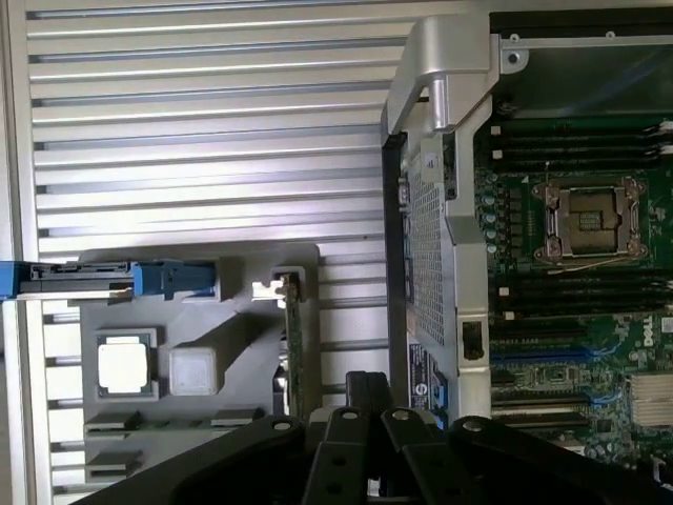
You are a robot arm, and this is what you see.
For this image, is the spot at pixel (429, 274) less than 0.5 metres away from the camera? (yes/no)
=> Yes
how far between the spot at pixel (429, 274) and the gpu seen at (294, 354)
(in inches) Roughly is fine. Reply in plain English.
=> As the crow flies, the spot at pixel (429, 274) to the gpu seen at (294, 354) is 5 inches.
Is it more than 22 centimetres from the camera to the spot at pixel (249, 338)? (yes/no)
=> Yes
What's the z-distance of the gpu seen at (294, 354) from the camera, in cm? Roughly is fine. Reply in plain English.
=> Measured from the camera, the gpu seen at (294, 354) is 32 centimetres away.
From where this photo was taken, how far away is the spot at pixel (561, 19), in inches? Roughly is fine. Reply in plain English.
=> In this image, the depth of the spot at pixel (561, 19) is roughly 8 inches.
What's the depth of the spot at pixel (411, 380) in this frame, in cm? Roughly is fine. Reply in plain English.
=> Relative to the camera, the spot at pixel (411, 380) sits at a depth of 36 centimetres.
